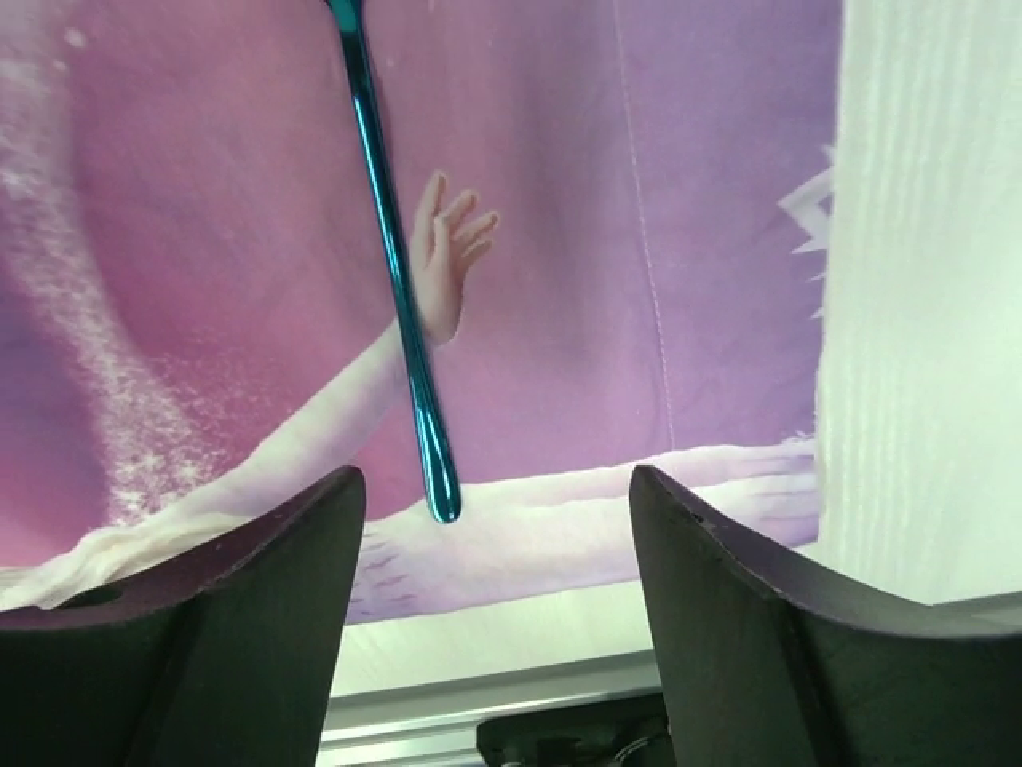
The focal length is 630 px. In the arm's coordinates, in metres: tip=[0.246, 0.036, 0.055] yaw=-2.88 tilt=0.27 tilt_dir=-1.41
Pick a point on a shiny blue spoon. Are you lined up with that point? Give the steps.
Shiny blue spoon: pixel (431, 432)
Where the gripper would land: (493, 378)
Error right in the image ~ -0.019 m
Error up in the image ~ -0.021 m
Image right, in the arm's axes = (cos(yaw), sin(yaw)) = (cos(-2.88), sin(-2.88)) = (-0.966, -0.259)
Image up, in the arm's axes = (-sin(yaw), cos(yaw)) = (0.259, -0.966)
Move = error right * image right + error up * image up = -0.019 * (-0.966, -0.259) + (-0.021) * (0.259, -0.966) = (0.013, 0.025) m
New position = tip + move = (0.246, 0.036) + (0.013, 0.025) = (0.259, 0.061) m
Length of the move = sqrt(0.013**2 + 0.025**2) = 0.028 m
Lined up (within 0.02 m)? 0.028 >= 0.02, so no
